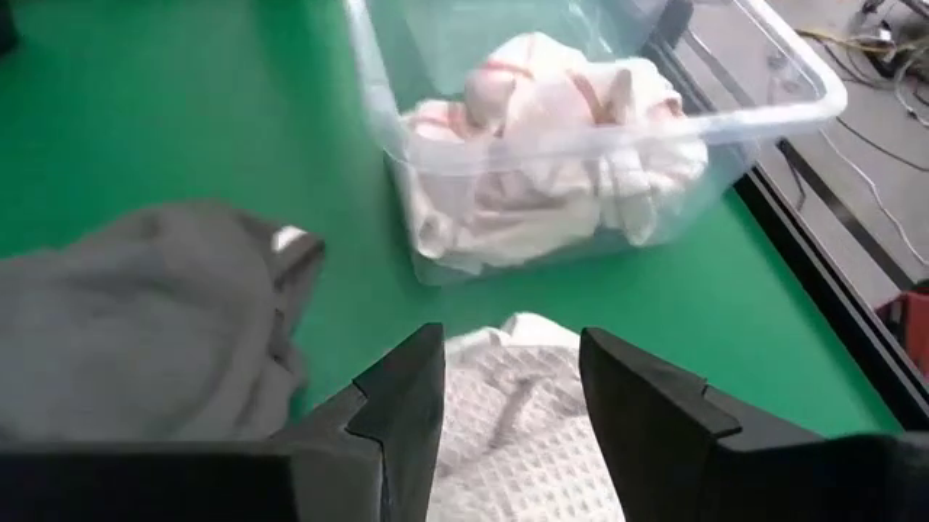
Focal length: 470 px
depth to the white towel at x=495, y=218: 28 cm
